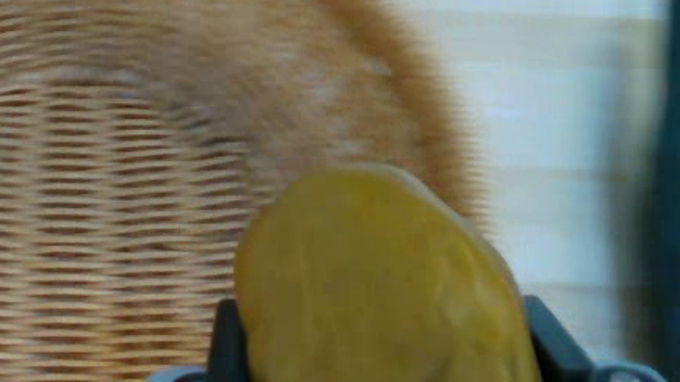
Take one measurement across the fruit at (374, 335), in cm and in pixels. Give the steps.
True size ≈ 4.4 cm
Opposite edges: (247, 351), (524, 317)
Size in pixels = sqrt((524 - 247)^2 + (351 - 317)^2) = 279 px
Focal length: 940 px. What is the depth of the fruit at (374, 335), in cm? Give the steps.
Distance from the camera = focal length * true size / size in pixels = 940 * 4.4 / 279 = 14.8 cm
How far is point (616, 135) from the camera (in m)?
0.384
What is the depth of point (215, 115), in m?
0.368
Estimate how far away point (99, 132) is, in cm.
36.5
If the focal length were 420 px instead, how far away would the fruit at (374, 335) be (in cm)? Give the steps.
Distance from the camera = focal length * true size / size in pixels = 420 * 4.4 / 279 = 6.6 cm
